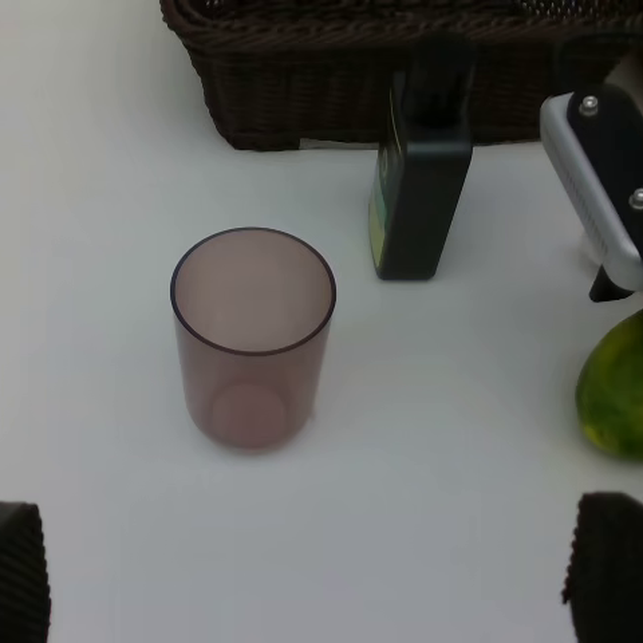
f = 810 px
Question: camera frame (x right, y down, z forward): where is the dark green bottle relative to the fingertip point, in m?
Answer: (0.072, -0.105, 0.318)

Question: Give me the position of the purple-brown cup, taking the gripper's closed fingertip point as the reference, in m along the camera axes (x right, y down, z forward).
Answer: (-0.020, -0.025, 0.291)

